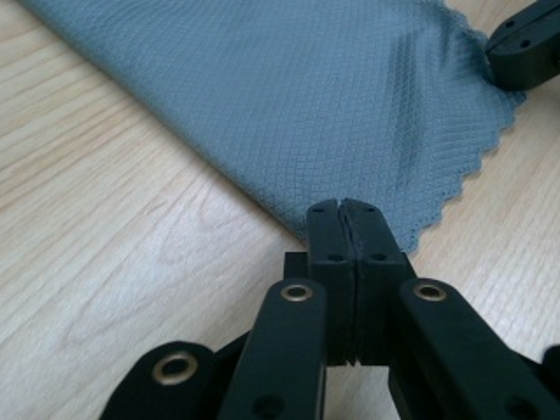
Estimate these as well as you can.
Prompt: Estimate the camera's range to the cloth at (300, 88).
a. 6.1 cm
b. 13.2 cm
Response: b.

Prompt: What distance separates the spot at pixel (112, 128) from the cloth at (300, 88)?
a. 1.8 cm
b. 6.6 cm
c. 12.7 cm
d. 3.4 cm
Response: b.

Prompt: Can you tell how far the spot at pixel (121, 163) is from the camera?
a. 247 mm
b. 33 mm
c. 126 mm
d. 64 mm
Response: c.

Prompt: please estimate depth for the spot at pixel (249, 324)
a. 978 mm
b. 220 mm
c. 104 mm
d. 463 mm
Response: c.

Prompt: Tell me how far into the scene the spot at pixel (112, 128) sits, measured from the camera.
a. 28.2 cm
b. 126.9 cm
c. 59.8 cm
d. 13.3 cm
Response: d.

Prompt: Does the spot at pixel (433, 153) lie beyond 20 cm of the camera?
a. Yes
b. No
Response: b.

